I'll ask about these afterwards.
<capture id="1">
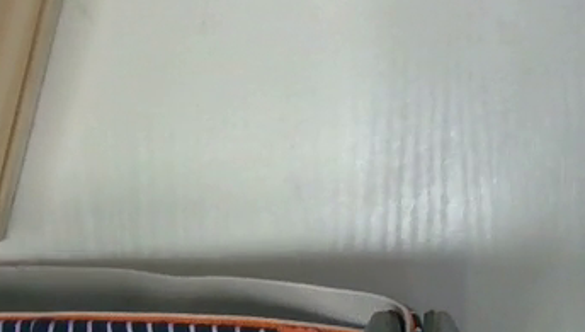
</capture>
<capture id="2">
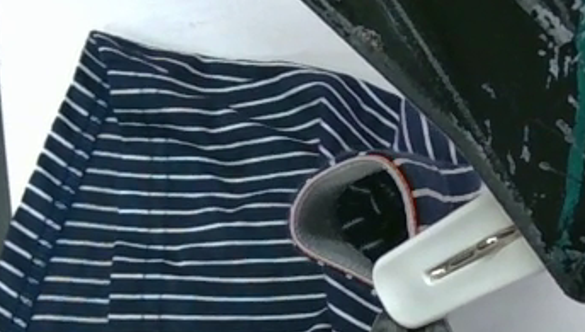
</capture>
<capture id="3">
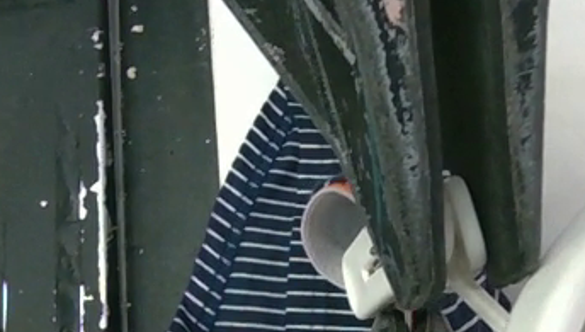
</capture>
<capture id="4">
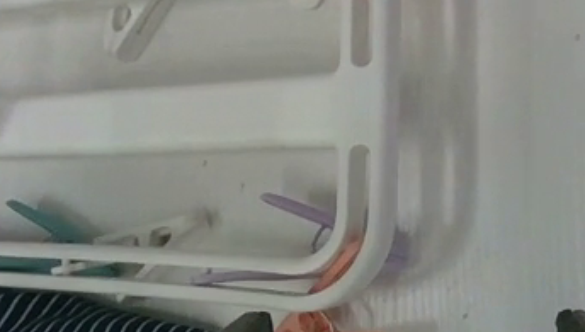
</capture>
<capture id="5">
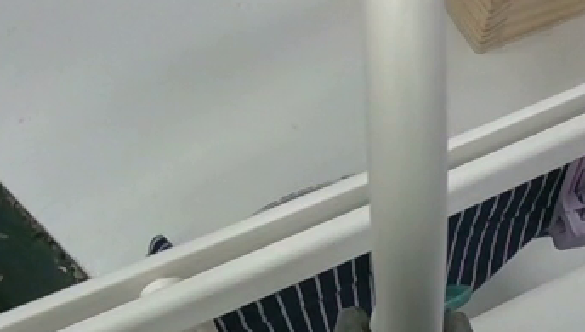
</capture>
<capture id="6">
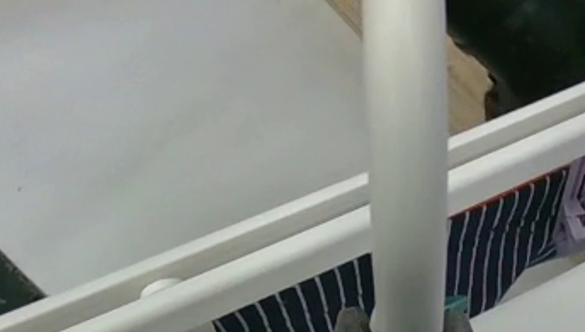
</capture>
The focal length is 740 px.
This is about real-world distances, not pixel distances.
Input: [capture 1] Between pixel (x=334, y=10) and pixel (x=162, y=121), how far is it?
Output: Close to 6.0 cm.
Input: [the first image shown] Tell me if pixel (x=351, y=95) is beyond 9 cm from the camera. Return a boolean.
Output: True
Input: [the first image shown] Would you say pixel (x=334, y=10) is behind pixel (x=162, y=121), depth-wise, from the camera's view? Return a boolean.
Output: False
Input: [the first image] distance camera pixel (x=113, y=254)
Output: Pixel (x=113, y=254) sits about 22.6 cm away.
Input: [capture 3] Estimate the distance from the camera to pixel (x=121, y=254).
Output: Around 31.7 cm.
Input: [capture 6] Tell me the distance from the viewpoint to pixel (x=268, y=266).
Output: Roughly 17.8 cm from the viewpoint.
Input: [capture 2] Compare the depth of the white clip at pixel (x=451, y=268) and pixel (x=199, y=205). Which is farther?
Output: It's pixel (x=199, y=205).
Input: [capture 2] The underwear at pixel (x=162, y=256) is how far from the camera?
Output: It's roughly 25.0 cm from the lens.
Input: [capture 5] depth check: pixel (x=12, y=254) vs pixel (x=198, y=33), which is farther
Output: I think pixel (x=198, y=33).
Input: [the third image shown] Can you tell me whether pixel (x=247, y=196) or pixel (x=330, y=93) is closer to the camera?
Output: Going with pixel (x=330, y=93).
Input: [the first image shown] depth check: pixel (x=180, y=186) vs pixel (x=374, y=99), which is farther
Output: The farther one is pixel (x=180, y=186).
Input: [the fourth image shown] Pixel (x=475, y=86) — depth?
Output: About 27.2 cm from the camera.
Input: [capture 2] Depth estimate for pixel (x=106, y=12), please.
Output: I'd say 28.5 cm.
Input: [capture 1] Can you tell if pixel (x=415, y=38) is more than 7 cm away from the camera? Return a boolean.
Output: True
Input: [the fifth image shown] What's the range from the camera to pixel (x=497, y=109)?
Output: 48.2 cm.
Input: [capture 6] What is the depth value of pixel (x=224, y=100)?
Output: Around 54.1 cm.
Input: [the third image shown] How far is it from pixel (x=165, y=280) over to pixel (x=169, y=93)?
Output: Looks like 8.5 cm.
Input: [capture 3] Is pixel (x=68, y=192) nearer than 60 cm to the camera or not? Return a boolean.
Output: True
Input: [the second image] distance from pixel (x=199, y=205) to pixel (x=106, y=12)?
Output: Around 8.2 cm.
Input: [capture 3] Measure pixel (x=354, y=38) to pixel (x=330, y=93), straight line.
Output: It's about 3.1 cm.
